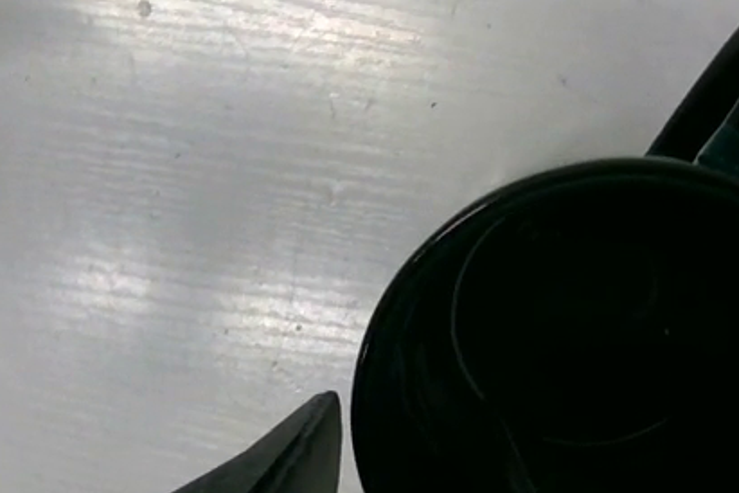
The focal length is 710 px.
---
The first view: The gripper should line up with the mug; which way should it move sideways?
Right.
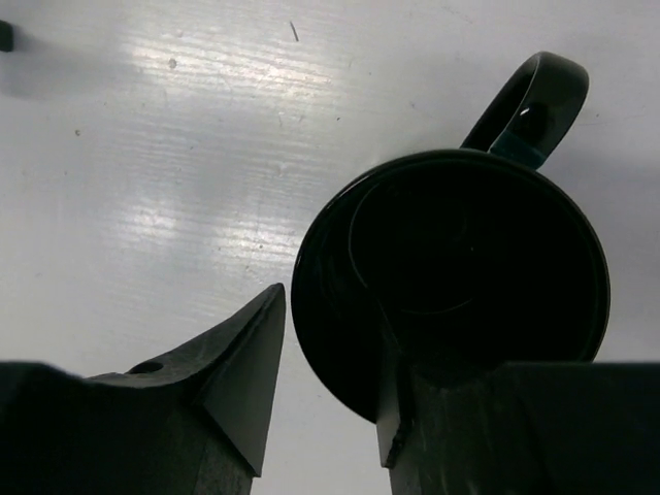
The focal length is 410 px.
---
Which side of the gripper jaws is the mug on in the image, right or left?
Right.
